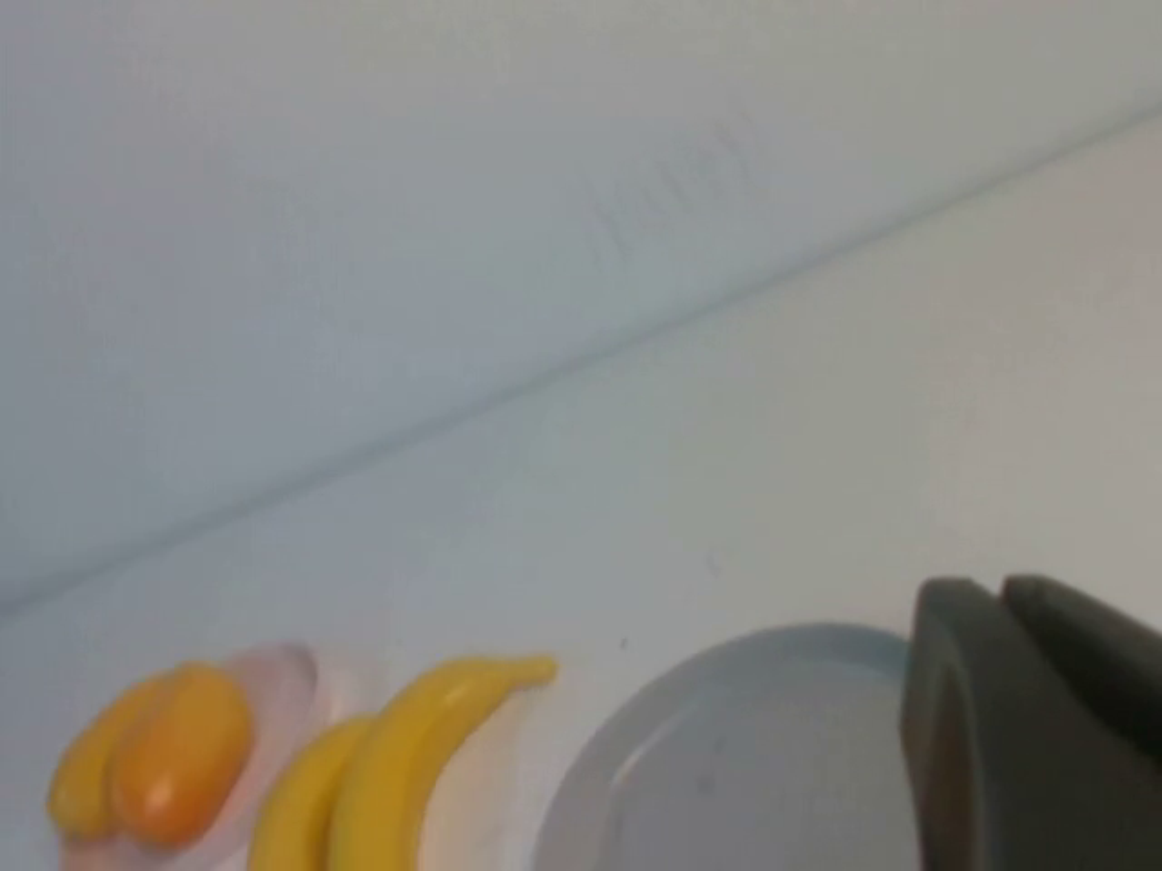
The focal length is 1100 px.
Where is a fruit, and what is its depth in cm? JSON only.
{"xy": [175, 766], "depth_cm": 59.0}
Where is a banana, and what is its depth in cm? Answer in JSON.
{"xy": [418, 733], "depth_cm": 54.0}
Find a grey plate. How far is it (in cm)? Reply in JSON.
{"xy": [756, 761], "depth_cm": 44.6}
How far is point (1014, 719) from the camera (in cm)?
8.5
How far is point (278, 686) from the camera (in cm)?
69.2
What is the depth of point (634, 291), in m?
0.804
